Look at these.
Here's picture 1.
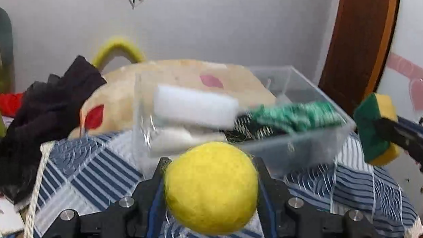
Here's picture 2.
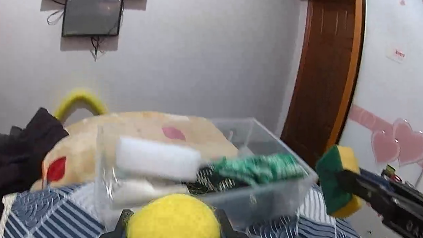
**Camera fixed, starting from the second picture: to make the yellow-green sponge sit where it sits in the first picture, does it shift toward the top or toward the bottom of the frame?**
toward the top

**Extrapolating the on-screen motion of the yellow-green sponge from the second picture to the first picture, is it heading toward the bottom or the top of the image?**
the top

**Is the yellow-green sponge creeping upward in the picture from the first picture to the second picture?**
no

